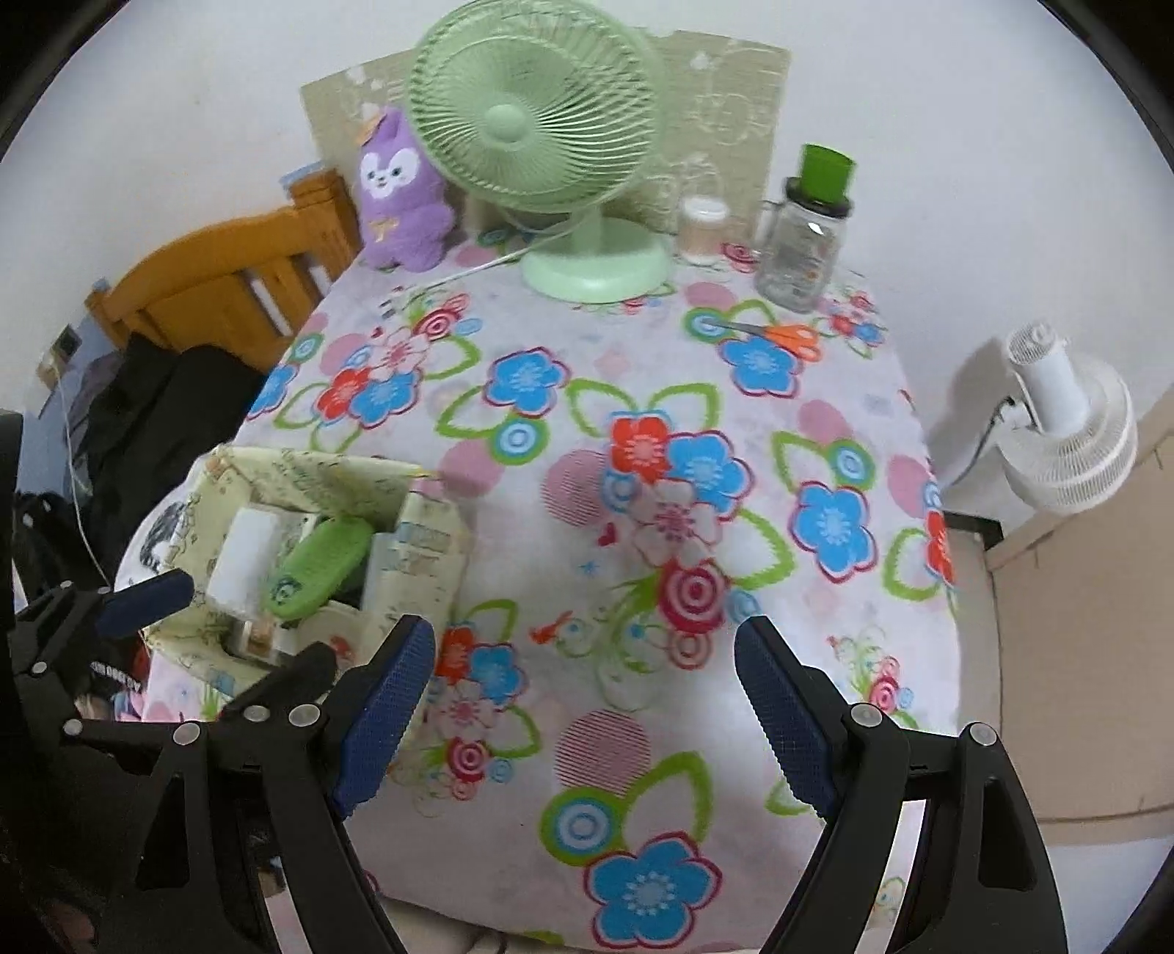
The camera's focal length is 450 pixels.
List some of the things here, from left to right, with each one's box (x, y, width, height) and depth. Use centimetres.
1. fabric storage box: [145, 445, 326, 252]; 24.9 cm
2. purple plush toy: [359, 108, 96, 164]; 43.0 cm
3. small lidded jar: [677, 195, 53, 70]; 41.9 cm
4. orange scissors: [707, 320, 115, 43]; 40.8 cm

